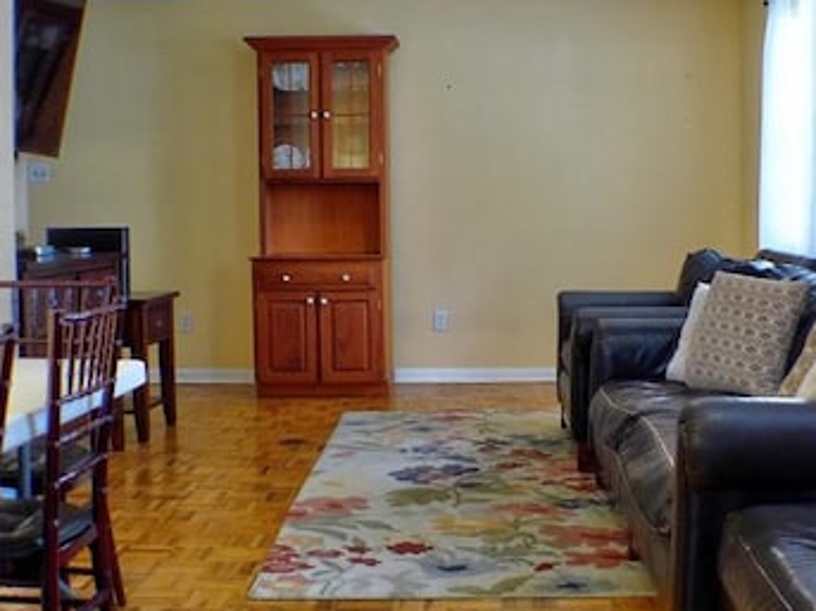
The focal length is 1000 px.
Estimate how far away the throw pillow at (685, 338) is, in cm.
353.3
